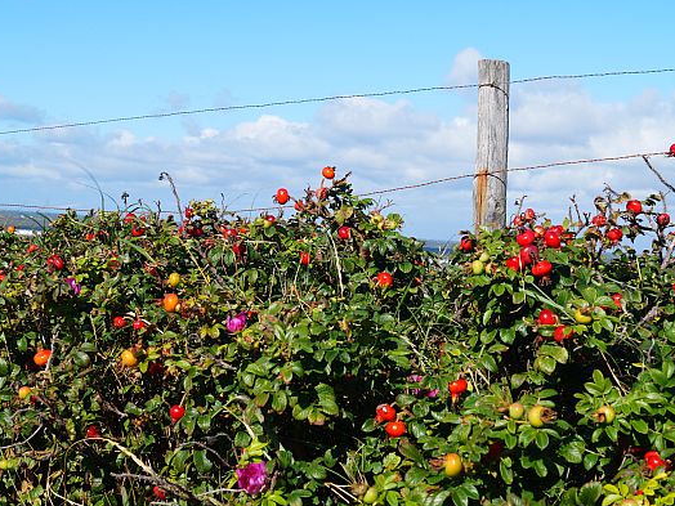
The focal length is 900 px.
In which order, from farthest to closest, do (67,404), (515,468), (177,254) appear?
1. (177,254)
2. (67,404)
3. (515,468)

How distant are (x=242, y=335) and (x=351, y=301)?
0.46 metres

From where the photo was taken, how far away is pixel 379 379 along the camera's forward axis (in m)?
2.85

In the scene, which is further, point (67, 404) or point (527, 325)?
point (67, 404)

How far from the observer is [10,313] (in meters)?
3.54

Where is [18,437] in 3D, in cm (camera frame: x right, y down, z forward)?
(-114, 66, 325)

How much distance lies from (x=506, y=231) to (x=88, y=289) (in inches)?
63.8

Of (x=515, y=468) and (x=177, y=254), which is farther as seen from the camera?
(x=177, y=254)

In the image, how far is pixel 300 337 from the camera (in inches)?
102

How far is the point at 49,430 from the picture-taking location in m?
3.18

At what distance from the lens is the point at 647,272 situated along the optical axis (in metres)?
3.23

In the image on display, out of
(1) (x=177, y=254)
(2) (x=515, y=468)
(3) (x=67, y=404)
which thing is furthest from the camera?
(1) (x=177, y=254)

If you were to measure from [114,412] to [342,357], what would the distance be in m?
1.09

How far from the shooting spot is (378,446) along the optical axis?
265 cm

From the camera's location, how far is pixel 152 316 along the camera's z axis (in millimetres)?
3137

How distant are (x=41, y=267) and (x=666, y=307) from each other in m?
2.39

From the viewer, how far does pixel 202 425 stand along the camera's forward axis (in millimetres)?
2733

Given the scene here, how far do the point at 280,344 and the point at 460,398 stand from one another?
544mm

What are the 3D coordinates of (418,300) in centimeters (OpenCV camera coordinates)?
(30, 18, 339)

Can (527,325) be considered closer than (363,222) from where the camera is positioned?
Yes

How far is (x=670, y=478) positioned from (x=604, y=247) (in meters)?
1.39

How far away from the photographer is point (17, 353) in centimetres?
370

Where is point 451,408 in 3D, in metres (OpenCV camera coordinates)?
(0.33, 0.45, 2.57)
